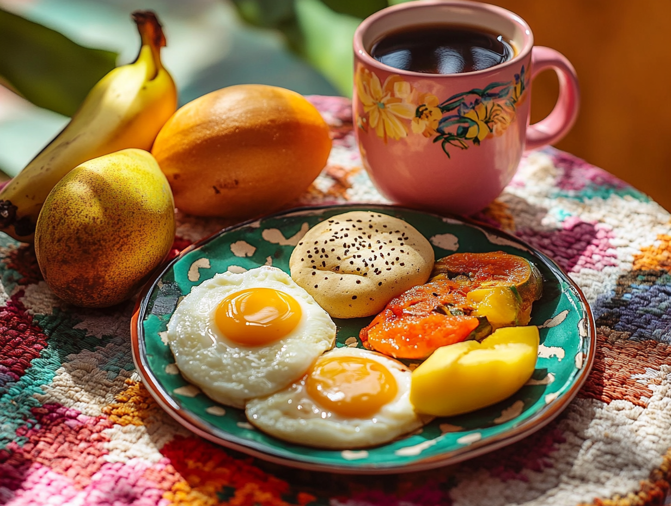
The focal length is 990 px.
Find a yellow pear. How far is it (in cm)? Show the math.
Location: (104, 229)
Endpoints: (63, 299), (150, 154)
Apparent size = sqrt((150 - 63)^2 + (299 - 154)^2) = 169 px
Real size ≈ 8.6 cm
Depth = focal length * real size / apparent size = 990 * 8.6 / 169 = 50.4 cm
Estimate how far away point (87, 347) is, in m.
0.50
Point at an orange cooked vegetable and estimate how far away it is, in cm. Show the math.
Location: (421, 321)
Endpoints: (363, 341), (468, 305)
Apparent size = sqrt((468 - 363)^2 + (341 - 305)^2) = 111 px
Real size ≈ 5.3 cm
Depth = focal length * real size / apparent size = 990 * 5.3 / 111 = 47.3 cm
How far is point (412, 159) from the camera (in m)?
0.54
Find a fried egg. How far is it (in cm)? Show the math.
Location: (341, 403)
Endpoints: (246, 416), (409, 391)
Apparent size = sqrt((409 - 246)^2 + (416 - 391)^2) = 165 px
Real size ≈ 7.2 cm
Depth = focal length * real size / apparent size = 990 * 7.2 / 165 = 43.2 cm
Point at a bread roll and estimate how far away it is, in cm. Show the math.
Location: (360, 262)
Endpoints: (292, 272), (433, 251)
Apparent size = sqrt((433 - 292)^2 + (272 - 251)^2) = 143 px
Real size ≈ 7.4 cm
Depth = focal length * real size / apparent size = 990 * 7.4 / 143 = 51.2 cm
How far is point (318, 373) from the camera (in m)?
0.45
